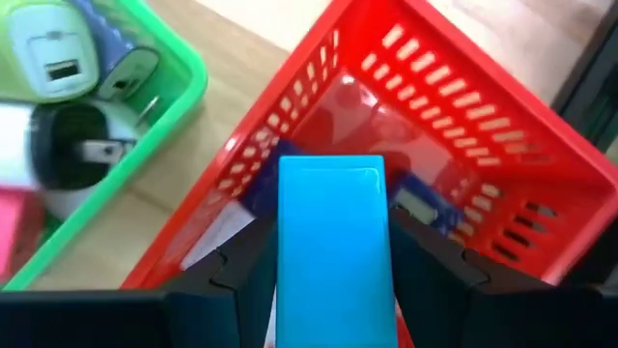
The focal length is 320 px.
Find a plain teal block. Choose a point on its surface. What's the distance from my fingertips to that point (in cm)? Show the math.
Where the fingertips would meet: at (339, 226), depth ~ 10.9 cm
Plain teal block: at (335, 295), depth ~ 8.6 cm
Forward = object depth - fingertip depth = 8.6 - 10.9 = -2.3 cm
Right of the fingertips ~ -0.3 cm
Down from the fingertips ~ 1.5 cm
Distance = sqrt(forward**2 + right**2 + down**2) = sqrt((-2.3)**2 + (-0.3)**2 + 1.5**2) = 2.8 cm
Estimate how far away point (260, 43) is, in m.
0.150
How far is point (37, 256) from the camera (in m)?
0.100
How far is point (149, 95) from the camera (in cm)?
14.7
